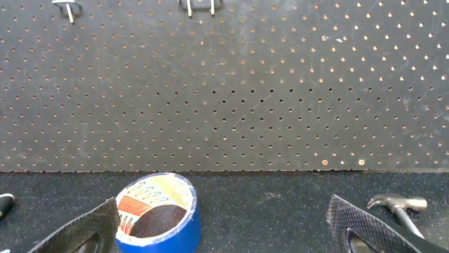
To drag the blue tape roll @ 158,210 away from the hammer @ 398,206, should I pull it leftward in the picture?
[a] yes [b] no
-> a
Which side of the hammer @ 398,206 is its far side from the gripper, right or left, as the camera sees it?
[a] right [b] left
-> a
